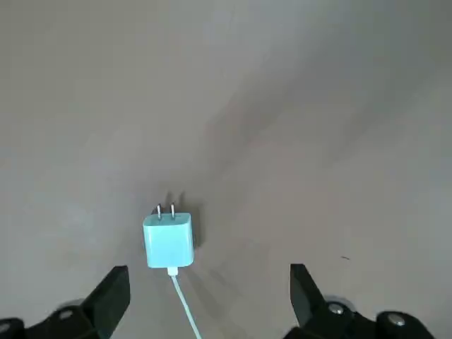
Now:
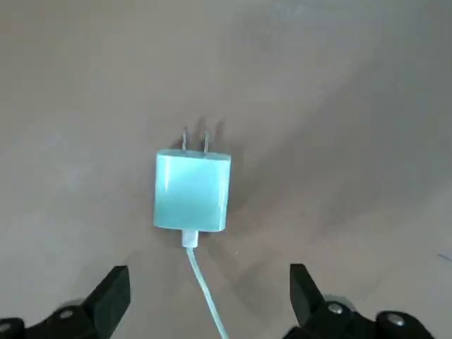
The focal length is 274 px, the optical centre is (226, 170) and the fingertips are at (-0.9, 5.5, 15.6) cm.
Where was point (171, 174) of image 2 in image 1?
[154, 236]
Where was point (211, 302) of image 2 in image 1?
[189, 313]
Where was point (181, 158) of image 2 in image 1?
[158, 226]
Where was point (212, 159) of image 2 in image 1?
[177, 224]
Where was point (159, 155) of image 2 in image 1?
[144, 225]
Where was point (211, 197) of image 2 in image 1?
[181, 246]
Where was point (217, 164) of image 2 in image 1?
[181, 227]
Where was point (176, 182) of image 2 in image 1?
[157, 240]
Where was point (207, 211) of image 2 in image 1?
[180, 255]
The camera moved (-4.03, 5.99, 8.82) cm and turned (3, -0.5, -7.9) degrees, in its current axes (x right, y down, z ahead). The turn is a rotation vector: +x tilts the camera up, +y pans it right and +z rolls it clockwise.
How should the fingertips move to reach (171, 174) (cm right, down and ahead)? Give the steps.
In image 1: (154, 236)
Lens distortion: small
Corrected for the turn = (154, 236) rotated by (-3, 0.5, 7.9) degrees = (146, 241)
Parallax in y = 241 - 174 = 67 px
Pixels from centre = 241 - 170 = 71 px
Depth = (focal length · move down - pixels from centre · move ahead) / parallax = (274 · 5.99 - 71 · 8.82) / 67 = (1641.26 - 626.22) / 67 = 1015.04 / 67 = 15.1 cm
Right of the camera = (x - centre x) · depth / focal length = (171 - 226) · 15.1 / 274 = -3.0 cm
Down from the camera = (y - centre y) · depth / focal length = (174 - 170) · 15.1 / 274 = 0.2 cm
From the fingertips = (right, down, depth) - fingertips = (-3.0, 0.2, 15.1) - (-0.9, 5.5, 15.6) = (-2.1, -5.3, -0.5) cm
Would closing now pinch that exact spot? no
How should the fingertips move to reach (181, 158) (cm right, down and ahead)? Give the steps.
In image 1: (158, 226)
Lens distortion: small
Corrected for the turn = (158, 226) rotated by (-3, 0.5, 7.9) degrees = (152, 231)
Parallax in y = 231 - 158 = 73 px
Pixels from centre = 231 - 170 = 61 px
Depth = (focal length · move down - pixels from centre · move ahead) / parallax = (274 · 5.99 - 61 · 8.82) / 73 = (1641.26 - 538.02) / 73 = 1103.24 / 73 = 15.1 cm
Right of the camera = (x - centre x) · depth / focal length = (181 - 226) · 15.1 / 274 = -2.5 cm
Down from the camera = (y - centre y) · depth / focal length = (158 - 170) · 15.1 / 274 = -0.7 cm
From the fingertips = (right, down, depth) - fingertips = (-2.5, -0.7, 15.1) - (-0.9, 5.5, 15.6) = (-1.6, -6.2, -0.5) cm
Would closing now pinch that exact spot? no
